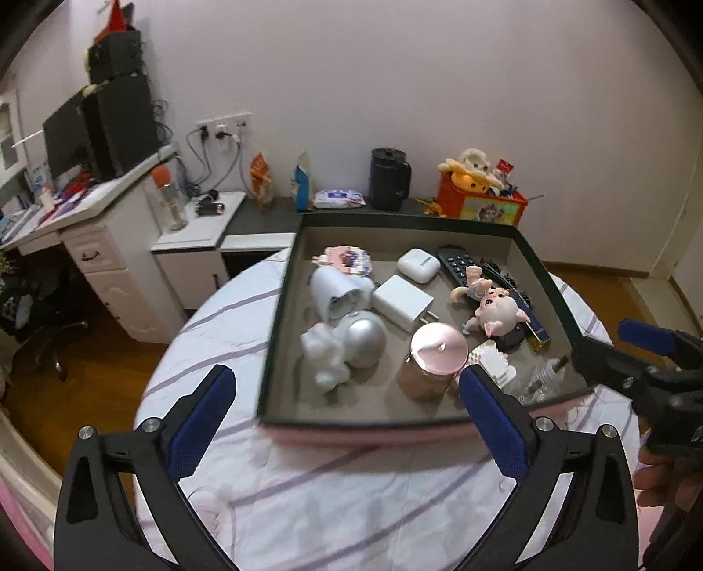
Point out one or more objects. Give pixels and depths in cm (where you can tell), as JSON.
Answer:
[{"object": "pig figurine", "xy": [494, 310], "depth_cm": 21.4}, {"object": "dark-rimmed box", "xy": [281, 316], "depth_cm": 22.1}, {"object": "white charger", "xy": [402, 303], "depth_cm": 25.1}, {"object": "monitor", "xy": [66, 138]}, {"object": "earbud case", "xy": [418, 264], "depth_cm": 29.2}, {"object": "pink-lidded jar", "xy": [437, 352], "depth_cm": 18.0}]

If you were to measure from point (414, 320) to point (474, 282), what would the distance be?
69mm

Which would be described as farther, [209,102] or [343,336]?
[209,102]

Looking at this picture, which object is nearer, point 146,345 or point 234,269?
point 234,269

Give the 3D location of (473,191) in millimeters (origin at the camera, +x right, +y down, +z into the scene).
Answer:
(451, -340, 830)

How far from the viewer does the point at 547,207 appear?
1.11m

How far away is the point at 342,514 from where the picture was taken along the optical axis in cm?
14.4

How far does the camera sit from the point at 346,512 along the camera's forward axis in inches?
5.70

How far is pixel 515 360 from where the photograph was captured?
0.743ft

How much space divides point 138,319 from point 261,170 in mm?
808

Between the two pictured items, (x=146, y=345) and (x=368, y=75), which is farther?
(x=146, y=345)

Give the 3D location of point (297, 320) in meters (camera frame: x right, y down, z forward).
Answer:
(-0.046, 0.032, 0.263)

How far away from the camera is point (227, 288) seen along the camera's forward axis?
30.2 centimetres

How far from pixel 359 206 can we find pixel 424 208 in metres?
0.28

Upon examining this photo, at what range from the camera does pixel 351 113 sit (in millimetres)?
873

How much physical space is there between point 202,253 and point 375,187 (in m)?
0.68

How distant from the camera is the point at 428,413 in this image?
19.8cm

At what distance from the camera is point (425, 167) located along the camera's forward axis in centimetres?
102.3
